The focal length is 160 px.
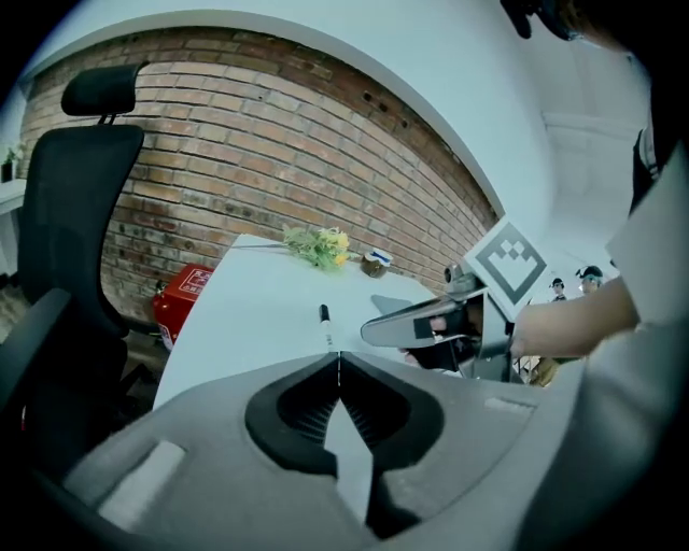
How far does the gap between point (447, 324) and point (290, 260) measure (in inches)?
14.19

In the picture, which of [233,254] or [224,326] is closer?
[224,326]

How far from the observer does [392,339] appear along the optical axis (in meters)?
0.150

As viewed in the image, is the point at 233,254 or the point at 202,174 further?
the point at 202,174

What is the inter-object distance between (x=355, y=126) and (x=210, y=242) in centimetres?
69.6

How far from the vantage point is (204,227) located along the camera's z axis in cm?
47.9

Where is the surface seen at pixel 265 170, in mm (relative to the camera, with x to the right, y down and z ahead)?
(-257, -348, 472)

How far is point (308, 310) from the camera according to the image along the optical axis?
258mm

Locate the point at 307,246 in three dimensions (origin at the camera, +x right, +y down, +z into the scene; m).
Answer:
(-0.083, -0.063, 0.392)

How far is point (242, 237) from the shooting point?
1.351ft

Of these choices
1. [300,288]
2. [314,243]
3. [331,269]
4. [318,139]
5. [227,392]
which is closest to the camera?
[227,392]

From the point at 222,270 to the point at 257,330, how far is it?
146mm

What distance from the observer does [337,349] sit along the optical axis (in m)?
0.208

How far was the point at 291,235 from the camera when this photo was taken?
38.7 centimetres

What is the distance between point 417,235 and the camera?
0.808 m

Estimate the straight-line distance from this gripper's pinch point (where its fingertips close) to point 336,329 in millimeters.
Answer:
140

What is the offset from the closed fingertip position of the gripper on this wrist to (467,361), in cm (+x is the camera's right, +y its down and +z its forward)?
(11.8, 3.5, 1.6)

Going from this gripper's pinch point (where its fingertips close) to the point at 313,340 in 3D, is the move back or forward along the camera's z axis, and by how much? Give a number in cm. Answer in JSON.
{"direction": "forward", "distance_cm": 9.5}

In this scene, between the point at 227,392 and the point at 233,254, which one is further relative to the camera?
the point at 233,254

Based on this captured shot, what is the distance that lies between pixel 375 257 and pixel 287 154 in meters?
0.464

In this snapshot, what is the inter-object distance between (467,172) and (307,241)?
102.7 cm

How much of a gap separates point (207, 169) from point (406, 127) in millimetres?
787

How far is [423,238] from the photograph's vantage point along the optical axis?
2.731 ft

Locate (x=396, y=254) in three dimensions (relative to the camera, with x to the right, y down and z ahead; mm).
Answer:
(291, -94, 823)

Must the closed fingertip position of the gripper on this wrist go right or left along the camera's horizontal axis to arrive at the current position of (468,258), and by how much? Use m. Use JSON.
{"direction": "right", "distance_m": 0.095}

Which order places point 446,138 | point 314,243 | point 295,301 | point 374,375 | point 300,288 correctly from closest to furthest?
1. point 374,375
2. point 295,301
3. point 300,288
4. point 314,243
5. point 446,138

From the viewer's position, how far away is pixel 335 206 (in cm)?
61.0
